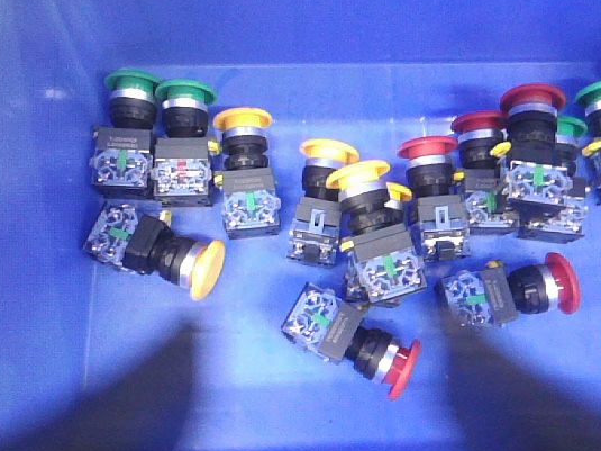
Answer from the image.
> Need depth of the point at 44,282 from the camera.
It's 28.6 centimeters away.
> From where this photo was taken, how far away is the point at 375,384?
Approximately 33.7 centimeters.
> distance camera the point at 182,197
Depth: 34.1 centimeters.
